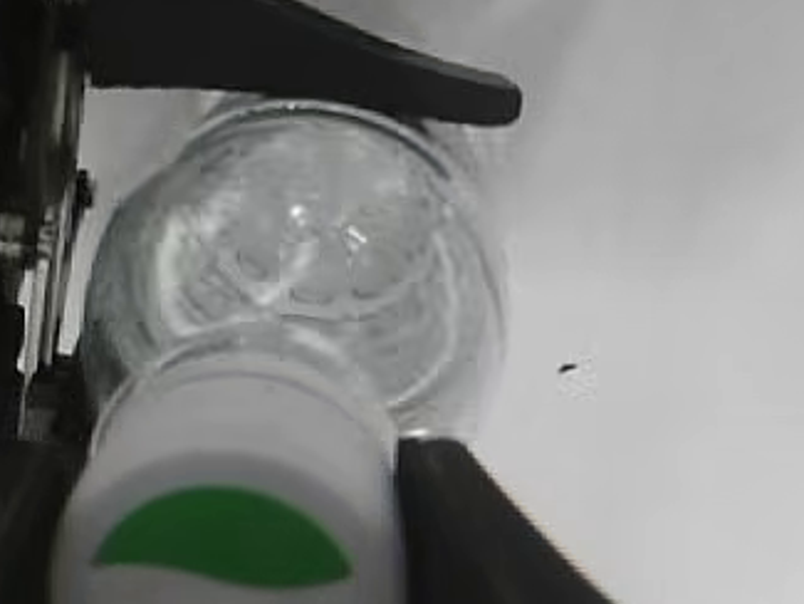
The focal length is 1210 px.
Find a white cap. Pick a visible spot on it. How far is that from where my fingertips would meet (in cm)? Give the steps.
Where the fingertips would meet: at (233, 531), depth ≈ 12.1 cm
White cap: at (228, 585), depth ≈ 10.1 cm
Ahead = object depth − fingertip depth = 10.1 − 12.1 = -2.0 cm
Right of the fingertips ≈ 0.0 cm
Down from the fingertips ≈ 0.0 cm
Total distance = √(ahead² + right² + down²) = √((-2.0)² + 0.0² + 0.0²) = 2.0 cm
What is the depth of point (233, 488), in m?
0.099
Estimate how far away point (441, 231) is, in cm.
16.7
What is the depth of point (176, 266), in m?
0.162
